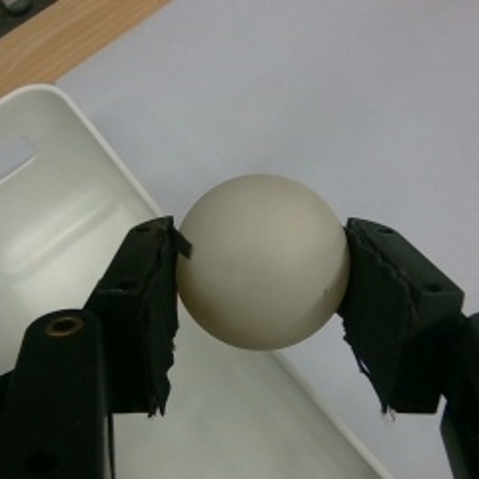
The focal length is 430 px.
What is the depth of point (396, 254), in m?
0.084
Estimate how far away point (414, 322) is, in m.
0.072
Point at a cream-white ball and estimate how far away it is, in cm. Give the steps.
Position in the image: (268, 296)
Opposite edges: (178, 261), (348, 261)
Apparent span = 348 - 178 = 170 px
Real span ≈ 3.7 cm
Depth = focal length * real span / apparent span = 430 * 3.7 / 170 = 9.4 cm
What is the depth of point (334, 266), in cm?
9.3
